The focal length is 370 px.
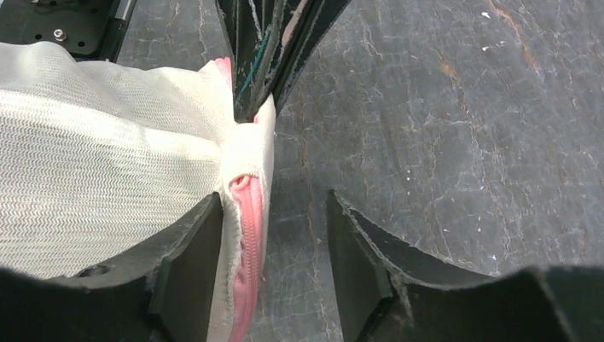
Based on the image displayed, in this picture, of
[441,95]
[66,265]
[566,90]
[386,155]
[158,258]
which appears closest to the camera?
[158,258]

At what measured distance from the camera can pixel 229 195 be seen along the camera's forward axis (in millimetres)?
131

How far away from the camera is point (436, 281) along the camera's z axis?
66 mm

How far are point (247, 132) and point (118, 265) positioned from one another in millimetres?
78

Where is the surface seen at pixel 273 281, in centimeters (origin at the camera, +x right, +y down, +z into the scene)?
(-2.4, 9.1, 30.4)

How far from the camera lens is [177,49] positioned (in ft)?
1.159

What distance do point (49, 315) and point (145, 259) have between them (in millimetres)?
40

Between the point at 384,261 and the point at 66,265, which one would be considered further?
the point at 66,265

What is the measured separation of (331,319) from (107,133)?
0.778 ft

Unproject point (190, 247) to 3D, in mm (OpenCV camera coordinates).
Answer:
(-28, 19, 92)

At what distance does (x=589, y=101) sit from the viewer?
1.349 feet

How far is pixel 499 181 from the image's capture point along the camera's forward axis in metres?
0.365

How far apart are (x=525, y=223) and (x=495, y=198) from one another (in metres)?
0.035

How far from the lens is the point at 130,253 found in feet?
0.278

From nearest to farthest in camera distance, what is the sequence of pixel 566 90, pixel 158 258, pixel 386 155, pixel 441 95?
pixel 158 258 < pixel 386 155 < pixel 441 95 < pixel 566 90

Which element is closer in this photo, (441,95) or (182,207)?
(182,207)

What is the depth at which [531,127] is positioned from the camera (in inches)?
15.33

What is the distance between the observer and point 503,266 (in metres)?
0.340

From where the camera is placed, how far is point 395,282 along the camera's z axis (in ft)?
0.217

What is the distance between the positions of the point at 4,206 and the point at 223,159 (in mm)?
76

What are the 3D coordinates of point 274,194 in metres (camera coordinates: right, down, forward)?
(-0.025, 0.021, 0.325)

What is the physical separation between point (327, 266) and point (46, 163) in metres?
0.236

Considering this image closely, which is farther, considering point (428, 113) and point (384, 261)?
point (428, 113)
